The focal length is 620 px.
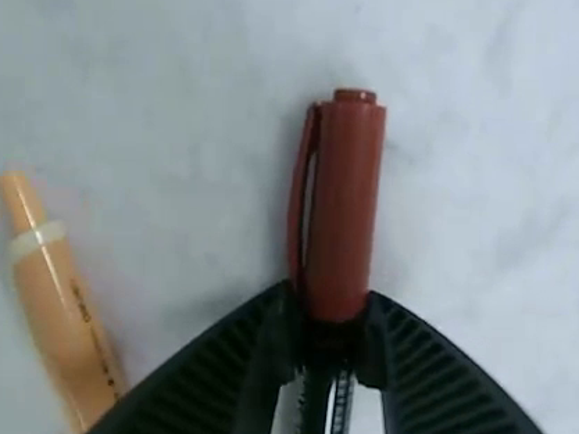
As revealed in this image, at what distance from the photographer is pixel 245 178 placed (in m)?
0.127

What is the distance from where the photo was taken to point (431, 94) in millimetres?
125

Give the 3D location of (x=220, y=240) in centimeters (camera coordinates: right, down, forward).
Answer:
(-1.4, 0.5, 12.9)

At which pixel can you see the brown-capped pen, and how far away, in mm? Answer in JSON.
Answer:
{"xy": [343, 201], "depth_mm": 121}

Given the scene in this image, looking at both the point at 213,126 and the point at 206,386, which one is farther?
the point at 213,126

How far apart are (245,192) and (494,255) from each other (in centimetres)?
5.5

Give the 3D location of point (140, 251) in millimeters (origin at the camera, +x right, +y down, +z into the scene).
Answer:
(-30, 7, 129)

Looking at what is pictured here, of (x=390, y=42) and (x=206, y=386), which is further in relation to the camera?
(x=390, y=42)

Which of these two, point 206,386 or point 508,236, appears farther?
point 508,236

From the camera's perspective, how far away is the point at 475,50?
0.124 metres

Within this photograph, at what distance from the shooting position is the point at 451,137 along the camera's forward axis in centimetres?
12.7

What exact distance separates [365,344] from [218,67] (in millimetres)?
60

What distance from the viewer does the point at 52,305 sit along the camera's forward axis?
4.92 inches

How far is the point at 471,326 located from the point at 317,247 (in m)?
0.040

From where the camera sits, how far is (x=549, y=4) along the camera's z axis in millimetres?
122

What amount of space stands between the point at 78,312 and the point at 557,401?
0.341 ft

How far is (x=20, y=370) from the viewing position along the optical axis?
133 mm

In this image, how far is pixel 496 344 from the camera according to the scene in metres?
0.134
